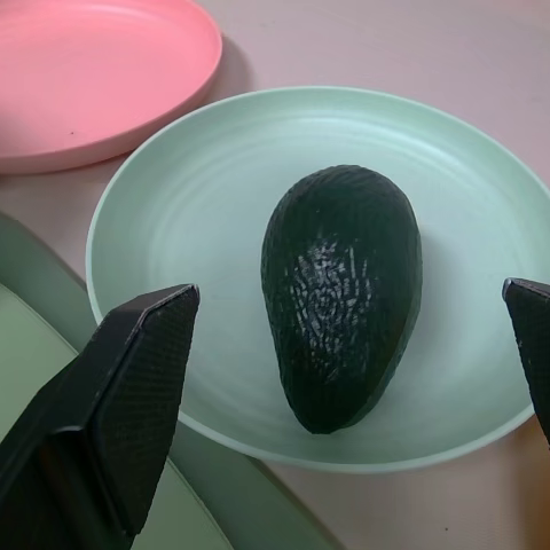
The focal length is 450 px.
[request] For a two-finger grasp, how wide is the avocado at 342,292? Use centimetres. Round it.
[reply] The avocado at 342,292: about 5 cm.
